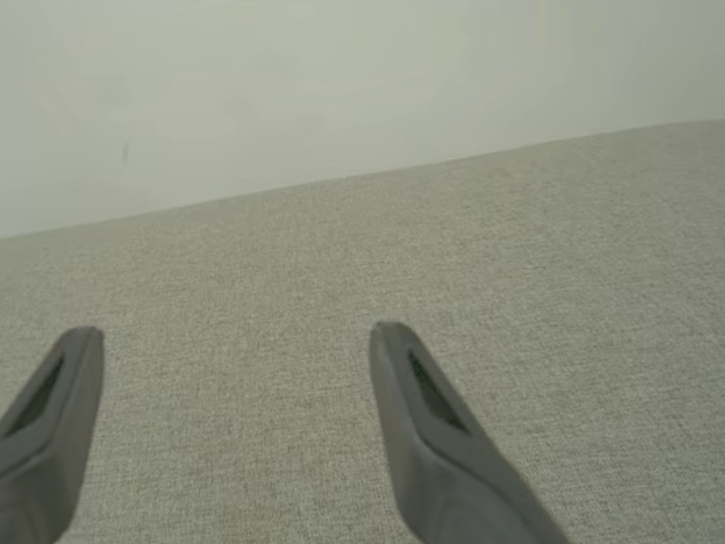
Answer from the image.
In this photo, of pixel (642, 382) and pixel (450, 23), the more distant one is pixel (450, 23).
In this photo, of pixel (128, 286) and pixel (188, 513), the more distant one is pixel (128, 286).
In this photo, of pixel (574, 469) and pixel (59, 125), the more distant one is pixel (59, 125).
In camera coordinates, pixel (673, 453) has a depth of 24 centimeters.
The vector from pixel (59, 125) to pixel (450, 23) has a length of 38 centimeters.
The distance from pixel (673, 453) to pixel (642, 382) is 3 centimeters.
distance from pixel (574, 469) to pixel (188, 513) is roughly 13 centimeters
